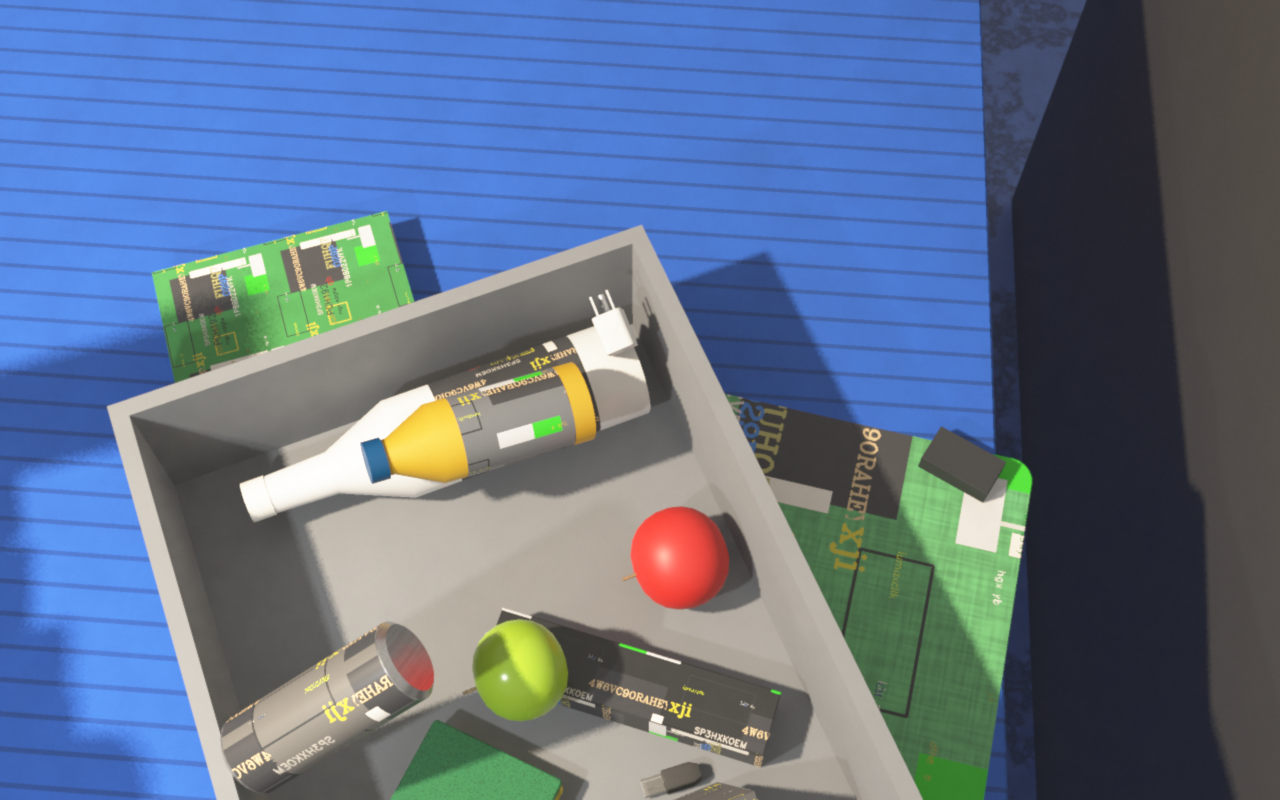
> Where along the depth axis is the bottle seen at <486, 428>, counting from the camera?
105.0 cm
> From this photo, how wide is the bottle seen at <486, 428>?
5.6 cm
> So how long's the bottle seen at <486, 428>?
16.0 cm
